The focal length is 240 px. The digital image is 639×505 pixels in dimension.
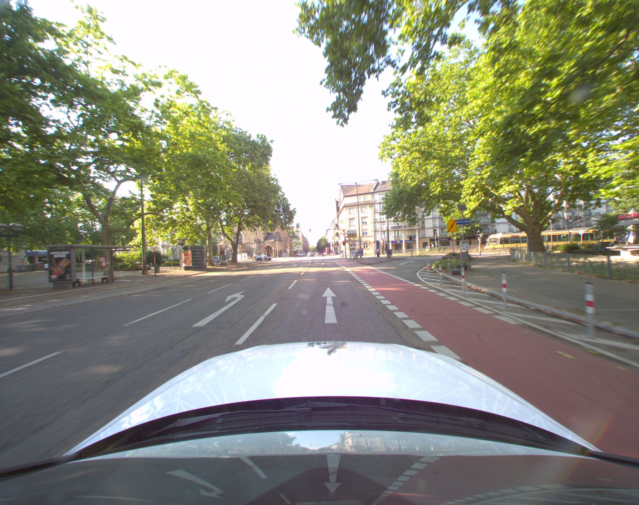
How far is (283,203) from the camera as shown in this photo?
137 feet

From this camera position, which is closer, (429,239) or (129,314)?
(129,314)

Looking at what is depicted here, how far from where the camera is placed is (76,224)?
54.3 metres

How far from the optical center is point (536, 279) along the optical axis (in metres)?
9.55

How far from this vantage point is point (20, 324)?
5749 millimetres

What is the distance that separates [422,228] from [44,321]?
74.1 m

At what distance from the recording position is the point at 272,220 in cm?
4185

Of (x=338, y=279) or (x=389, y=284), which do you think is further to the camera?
(x=338, y=279)

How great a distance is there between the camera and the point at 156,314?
6.24 m

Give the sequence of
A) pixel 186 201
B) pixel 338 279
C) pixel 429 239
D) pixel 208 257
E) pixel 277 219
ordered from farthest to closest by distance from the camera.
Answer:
pixel 429 239 > pixel 277 219 > pixel 208 257 > pixel 186 201 > pixel 338 279

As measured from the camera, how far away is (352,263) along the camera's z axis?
26.6 meters

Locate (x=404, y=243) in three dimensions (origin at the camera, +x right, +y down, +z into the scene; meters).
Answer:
(23.34, -2.21, 69.09)

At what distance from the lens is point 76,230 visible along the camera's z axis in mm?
52744

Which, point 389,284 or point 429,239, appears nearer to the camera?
point 389,284

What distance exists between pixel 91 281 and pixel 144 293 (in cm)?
1161

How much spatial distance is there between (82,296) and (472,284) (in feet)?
55.6

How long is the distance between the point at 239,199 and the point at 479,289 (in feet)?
68.8

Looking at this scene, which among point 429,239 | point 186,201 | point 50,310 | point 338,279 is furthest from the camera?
point 429,239

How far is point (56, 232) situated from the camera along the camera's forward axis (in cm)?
4906

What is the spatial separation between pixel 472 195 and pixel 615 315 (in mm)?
16612

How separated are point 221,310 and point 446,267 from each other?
1306cm

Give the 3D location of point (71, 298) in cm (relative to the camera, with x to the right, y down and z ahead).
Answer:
(-1101, 205, 1044)

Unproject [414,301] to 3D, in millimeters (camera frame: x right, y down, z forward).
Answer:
(2623, 1437, 6933)
